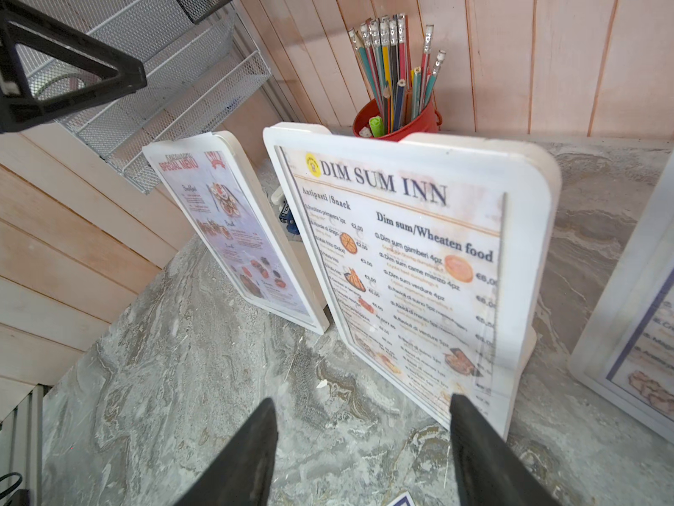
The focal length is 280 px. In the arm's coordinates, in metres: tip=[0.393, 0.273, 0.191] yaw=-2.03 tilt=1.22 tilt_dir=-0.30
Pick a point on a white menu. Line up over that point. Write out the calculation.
White menu: at (407, 264)
Going straight down, the gripper lands at: (460, 473)
Gap right in the image ≈ 0.015 m (as if seen from straight overhead; perspective puts the point's pixel left of the landing spot)
Gap up in the image ≈ 0.069 m
Image right, in the arm's axes = (cos(yaw), sin(yaw)) = (cos(-2.03), sin(-2.03)) = (-0.443, -0.896)
Image up, in the arm's axes = (-sin(yaw), cos(yaw)) = (0.896, -0.443)
Move = gap right * image right + gap up * image up = 0.015 * (-0.443, -0.896) + 0.069 * (0.896, -0.443) = (0.055, -0.044) m
New position = tip + move = (0.393, 0.273) + (0.055, -0.044) = (0.448, 0.229) m
Length of the move = sqrt(0.055^2 + (-0.044)^2) = 0.070 m
Lined up already (within 0.02 m)? 0.070 >= 0.02, so no
